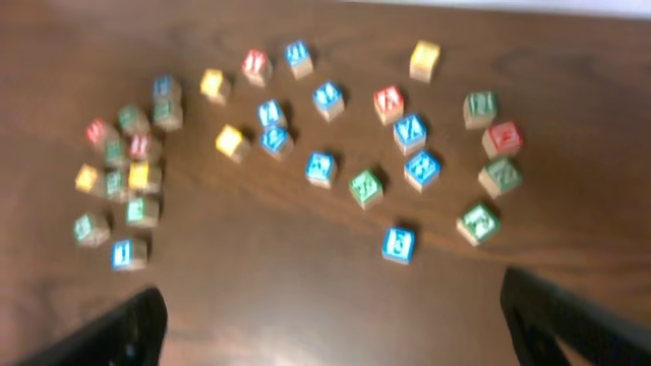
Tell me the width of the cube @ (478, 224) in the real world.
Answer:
approx. 3.9 cm
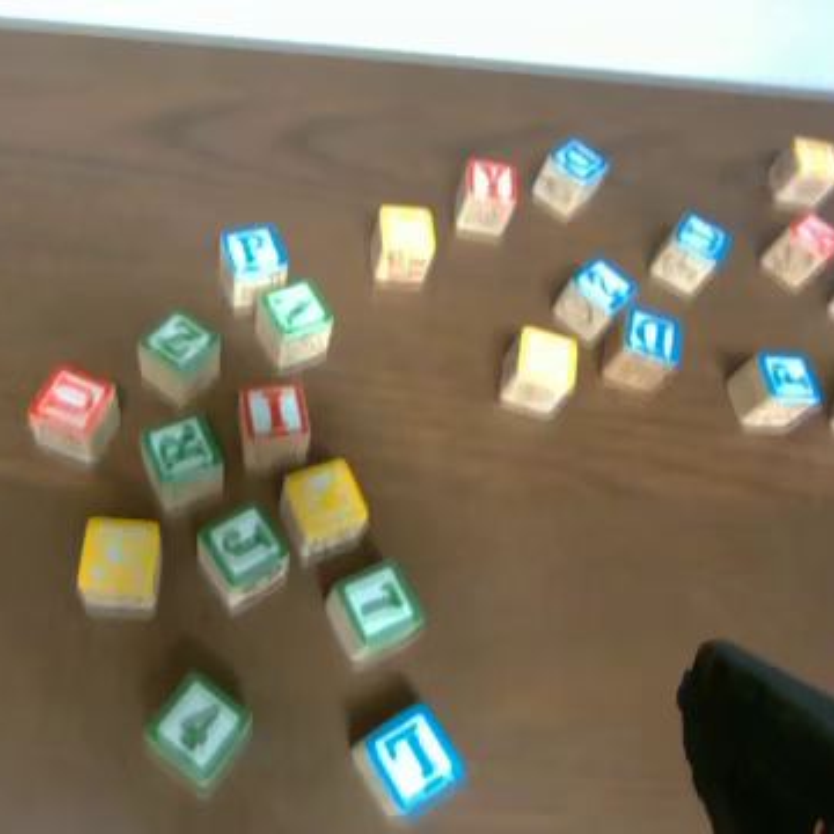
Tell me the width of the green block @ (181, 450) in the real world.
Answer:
approx. 3.0 cm
